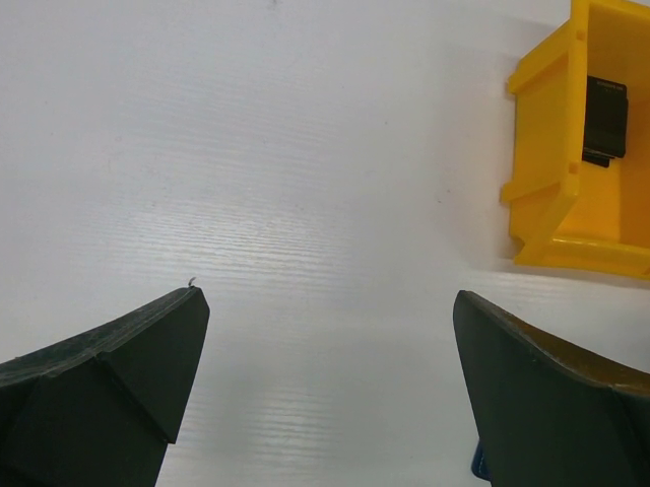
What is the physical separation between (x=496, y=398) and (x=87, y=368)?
3.54 inches

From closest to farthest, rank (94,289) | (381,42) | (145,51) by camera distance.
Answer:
(94,289) → (145,51) → (381,42)

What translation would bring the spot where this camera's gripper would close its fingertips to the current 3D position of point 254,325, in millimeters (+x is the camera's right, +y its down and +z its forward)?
(-47, 36, 142)

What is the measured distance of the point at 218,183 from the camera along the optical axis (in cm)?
29.9

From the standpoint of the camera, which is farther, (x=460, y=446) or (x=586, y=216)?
(x=586, y=216)

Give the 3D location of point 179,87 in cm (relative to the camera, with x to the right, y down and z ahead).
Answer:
(-9.9, -10.6, 30.3)

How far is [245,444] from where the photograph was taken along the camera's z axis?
0.28 metres

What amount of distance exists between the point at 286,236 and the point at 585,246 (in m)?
0.20

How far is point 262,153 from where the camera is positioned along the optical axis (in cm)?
30.7

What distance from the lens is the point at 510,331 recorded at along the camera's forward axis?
100 millimetres

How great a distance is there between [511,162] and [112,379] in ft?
1.07

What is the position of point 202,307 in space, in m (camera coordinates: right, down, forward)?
(-0.041, 0.022, 0.149)

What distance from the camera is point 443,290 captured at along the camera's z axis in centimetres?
31.7

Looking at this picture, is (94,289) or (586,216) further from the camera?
(586,216)

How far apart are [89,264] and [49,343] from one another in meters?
0.05

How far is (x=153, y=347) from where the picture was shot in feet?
0.36

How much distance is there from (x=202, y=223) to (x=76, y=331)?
0.328 feet

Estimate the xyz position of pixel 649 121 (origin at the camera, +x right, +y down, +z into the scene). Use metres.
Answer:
(0.256, -0.096, 0.335)

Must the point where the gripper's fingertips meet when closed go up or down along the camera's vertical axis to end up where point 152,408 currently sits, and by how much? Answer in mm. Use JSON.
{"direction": "down", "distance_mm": 23}

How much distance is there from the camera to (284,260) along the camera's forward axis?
0.30 meters

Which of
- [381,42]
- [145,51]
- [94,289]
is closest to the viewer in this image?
[94,289]

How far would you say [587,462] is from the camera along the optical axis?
2.56 inches

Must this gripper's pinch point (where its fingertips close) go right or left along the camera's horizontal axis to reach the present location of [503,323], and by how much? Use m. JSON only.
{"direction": "right", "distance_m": 0.042}

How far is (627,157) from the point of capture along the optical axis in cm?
35.2

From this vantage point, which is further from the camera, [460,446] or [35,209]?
[460,446]

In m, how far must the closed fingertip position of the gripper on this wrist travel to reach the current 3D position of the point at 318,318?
0.15

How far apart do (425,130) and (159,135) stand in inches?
7.42
